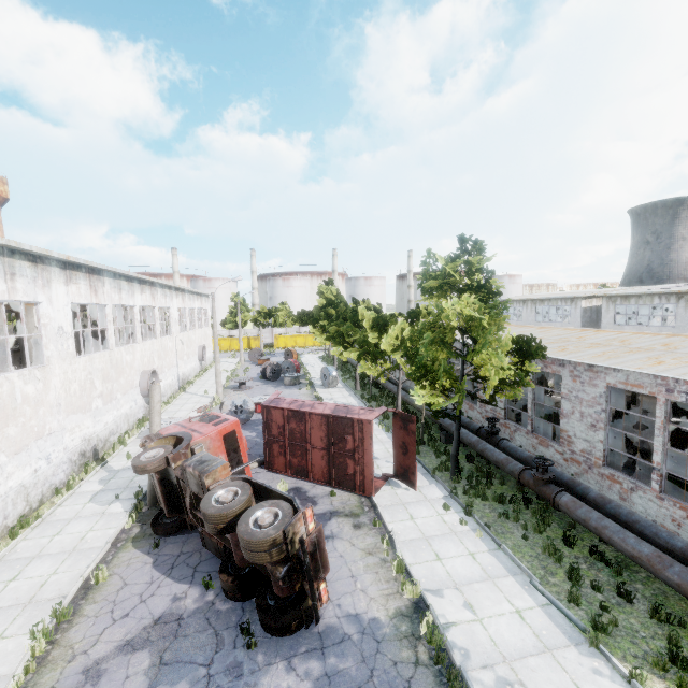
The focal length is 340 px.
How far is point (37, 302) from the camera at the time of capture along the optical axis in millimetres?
14047

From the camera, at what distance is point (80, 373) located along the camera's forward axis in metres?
16.6

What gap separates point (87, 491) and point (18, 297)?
8263 mm

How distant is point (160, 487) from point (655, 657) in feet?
43.8

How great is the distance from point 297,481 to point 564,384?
39.8ft

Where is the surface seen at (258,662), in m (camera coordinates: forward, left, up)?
(7.25, 1.80, -6.71)

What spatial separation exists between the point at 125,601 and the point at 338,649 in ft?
18.7

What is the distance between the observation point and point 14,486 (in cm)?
1220

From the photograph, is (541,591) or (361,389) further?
(361,389)

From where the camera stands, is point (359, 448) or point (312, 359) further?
point (312, 359)

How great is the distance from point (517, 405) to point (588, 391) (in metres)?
9.47

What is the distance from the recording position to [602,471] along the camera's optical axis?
13.0 m

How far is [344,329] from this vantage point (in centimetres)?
2758

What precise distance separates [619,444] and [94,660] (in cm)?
2192

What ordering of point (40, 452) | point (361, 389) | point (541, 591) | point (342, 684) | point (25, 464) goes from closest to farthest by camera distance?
point (342, 684)
point (541, 591)
point (25, 464)
point (40, 452)
point (361, 389)

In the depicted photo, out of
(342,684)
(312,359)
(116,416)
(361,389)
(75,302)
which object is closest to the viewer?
(342,684)

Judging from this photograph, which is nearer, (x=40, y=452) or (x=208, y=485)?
(x=208, y=485)

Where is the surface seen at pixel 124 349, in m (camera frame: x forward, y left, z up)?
(21.45, 13.71, -0.37)

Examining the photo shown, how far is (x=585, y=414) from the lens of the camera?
13.6 meters

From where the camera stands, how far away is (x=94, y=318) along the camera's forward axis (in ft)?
169

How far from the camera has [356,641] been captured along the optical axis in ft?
25.1

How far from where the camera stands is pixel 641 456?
1457 centimetres

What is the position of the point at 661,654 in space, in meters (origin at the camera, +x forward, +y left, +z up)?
(6.81, -6.29, -6.14)
